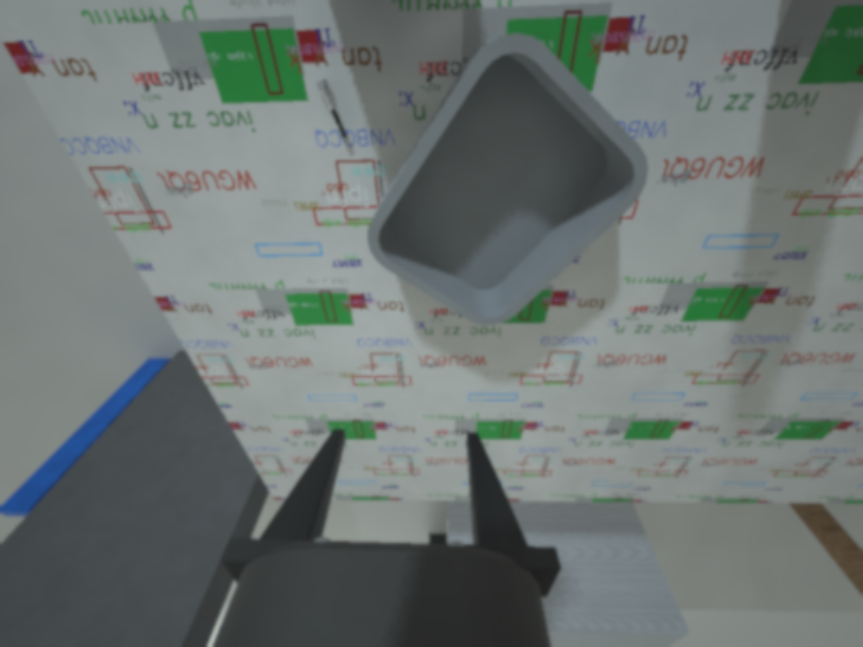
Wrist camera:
How much farther forward along the gripper's axis is the tray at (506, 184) than the fingertips?
=> 0.153m.
From the tips of the fingers, how far forward along the approach axis is the bolt?
=> 0.149m.
What advance is still needed to bring the fingertips level with the point at (552, 10)?
=> 0.152m.
